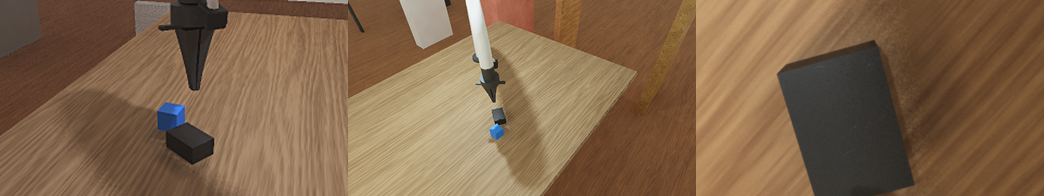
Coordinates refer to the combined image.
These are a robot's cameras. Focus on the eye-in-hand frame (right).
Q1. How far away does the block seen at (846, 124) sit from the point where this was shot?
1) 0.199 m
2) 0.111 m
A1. 1

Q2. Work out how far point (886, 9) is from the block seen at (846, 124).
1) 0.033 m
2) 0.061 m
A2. 2

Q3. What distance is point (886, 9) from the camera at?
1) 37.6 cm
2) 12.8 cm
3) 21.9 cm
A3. 3

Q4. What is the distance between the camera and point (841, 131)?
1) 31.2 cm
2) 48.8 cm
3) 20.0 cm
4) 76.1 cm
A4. 3

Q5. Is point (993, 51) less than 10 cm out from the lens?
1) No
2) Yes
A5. 1

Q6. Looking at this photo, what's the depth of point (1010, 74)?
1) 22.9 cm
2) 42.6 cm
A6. 1

